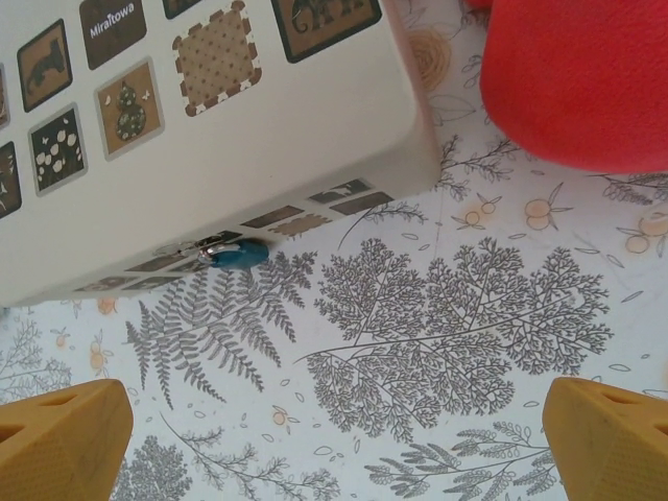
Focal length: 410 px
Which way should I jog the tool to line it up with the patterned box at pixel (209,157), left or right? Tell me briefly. Measured against the claw, the patterned box at pixel (209,157) lies left.
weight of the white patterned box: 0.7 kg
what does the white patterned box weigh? the white patterned box weighs 0.7 kg.
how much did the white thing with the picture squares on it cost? can't tell from the photo
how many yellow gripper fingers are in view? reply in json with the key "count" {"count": 2}
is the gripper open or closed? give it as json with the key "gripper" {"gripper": "open"}
